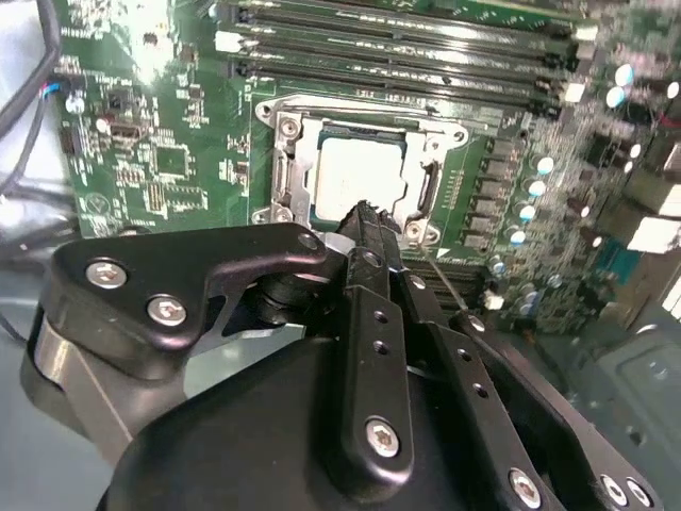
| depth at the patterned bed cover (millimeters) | not in this picture |
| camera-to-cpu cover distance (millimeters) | 204 |
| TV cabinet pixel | no TV cabinet in view |
